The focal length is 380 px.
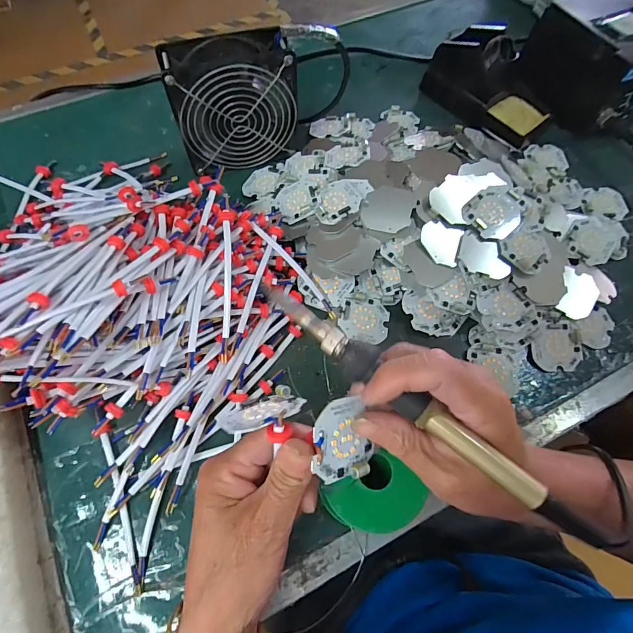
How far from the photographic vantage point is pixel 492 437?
0.19 metres

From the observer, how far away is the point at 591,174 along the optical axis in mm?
436

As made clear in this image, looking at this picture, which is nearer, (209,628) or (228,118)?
(209,628)

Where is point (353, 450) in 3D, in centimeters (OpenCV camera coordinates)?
(2.1, 7.5, 21.5)

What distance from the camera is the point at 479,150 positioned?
1.339ft

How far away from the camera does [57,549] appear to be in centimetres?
28.2

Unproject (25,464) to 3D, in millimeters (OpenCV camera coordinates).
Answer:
(-231, 117, 305)

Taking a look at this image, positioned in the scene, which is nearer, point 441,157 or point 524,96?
point 441,157

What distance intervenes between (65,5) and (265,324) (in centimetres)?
237.0

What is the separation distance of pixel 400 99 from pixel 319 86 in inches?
4.25

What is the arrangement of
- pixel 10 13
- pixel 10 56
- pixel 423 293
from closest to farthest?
pixel 423 293 → pixel 10 56 → pixel 10 13

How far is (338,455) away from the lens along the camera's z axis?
0.683ft

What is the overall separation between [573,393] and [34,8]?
2.60m

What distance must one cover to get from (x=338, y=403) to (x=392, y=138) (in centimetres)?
34.8

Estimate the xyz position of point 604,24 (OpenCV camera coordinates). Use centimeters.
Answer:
(31.4, -31.9, 41.9)

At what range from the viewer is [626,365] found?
0.35 m

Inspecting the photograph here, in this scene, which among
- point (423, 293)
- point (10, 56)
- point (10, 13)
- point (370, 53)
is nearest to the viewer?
point (423, 293)

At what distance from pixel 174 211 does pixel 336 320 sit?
0.560 feet

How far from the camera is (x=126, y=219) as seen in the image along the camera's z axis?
31.3 centimetres

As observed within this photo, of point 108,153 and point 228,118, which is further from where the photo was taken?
point 108,153

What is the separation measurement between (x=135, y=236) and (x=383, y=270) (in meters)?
0.22

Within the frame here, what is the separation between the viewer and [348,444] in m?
0.21

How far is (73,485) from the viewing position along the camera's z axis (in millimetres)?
301
